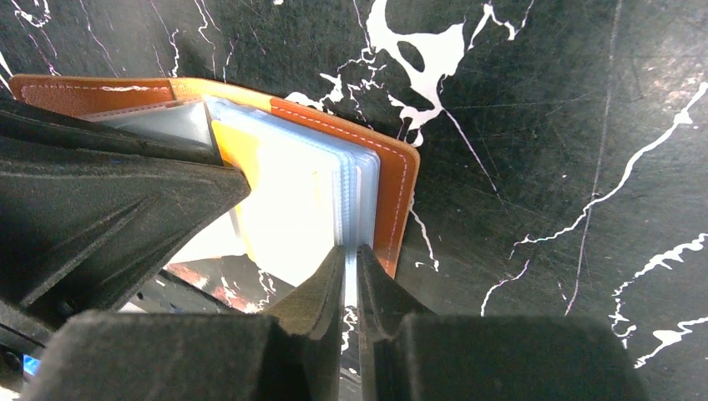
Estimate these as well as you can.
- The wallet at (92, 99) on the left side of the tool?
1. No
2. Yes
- 2
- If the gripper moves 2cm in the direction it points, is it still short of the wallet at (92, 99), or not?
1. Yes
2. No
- 1
